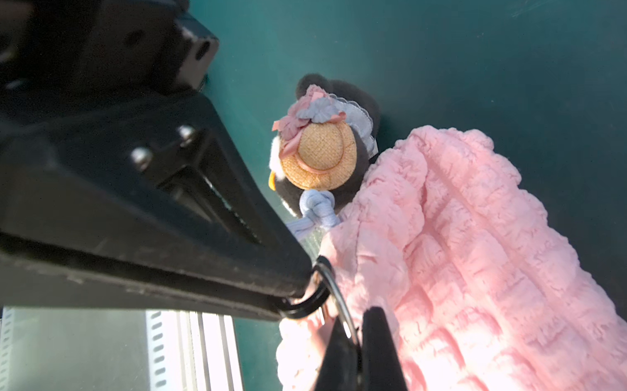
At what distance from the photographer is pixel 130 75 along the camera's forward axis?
8.3 centimetres

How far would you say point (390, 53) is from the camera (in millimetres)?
245

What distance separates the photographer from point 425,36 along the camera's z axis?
22.9 cm

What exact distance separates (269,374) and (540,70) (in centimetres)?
32.5

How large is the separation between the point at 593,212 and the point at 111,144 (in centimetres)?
24.3

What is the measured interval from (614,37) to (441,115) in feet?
0.389

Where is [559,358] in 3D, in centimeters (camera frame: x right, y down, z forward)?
(11.5, 7.1, 12.2)

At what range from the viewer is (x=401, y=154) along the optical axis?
15.8cm

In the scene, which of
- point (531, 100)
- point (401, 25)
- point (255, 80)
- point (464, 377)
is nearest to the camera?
point (464, 377)

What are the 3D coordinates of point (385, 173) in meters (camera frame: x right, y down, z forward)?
(0.042, -0.012, 0.153)

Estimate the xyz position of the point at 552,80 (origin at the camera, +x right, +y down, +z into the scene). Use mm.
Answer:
(171, -77, 176)

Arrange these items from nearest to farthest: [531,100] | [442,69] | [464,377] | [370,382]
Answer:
[370,382]
[464,377]
[531,100]
[442,69]

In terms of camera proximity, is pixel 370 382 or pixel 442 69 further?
pixel 442 69

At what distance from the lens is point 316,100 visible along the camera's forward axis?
163 millimetres

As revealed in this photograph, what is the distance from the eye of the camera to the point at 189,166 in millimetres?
98

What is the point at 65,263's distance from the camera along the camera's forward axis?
0.077 m

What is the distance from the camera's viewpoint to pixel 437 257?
15.5cm

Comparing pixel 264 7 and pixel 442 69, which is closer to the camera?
pixel 442 69

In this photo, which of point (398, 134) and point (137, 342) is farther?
point (137, 342)

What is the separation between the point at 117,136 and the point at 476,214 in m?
0.160

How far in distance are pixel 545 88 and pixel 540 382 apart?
173mm

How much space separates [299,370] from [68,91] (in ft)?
0.434

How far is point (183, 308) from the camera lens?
0.310ft
